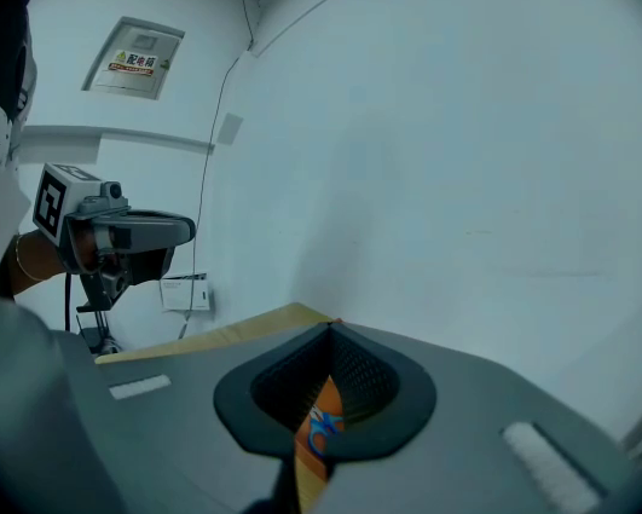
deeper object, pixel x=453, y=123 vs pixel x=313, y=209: Pixel x=313, y=209.
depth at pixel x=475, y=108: 22 centimetres.
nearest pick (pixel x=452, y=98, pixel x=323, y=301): Pixel x=452, y=98.
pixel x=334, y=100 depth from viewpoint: 44 centimetres.
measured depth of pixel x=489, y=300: 27 centimetres.
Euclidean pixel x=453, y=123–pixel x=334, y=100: 37 centimetres.
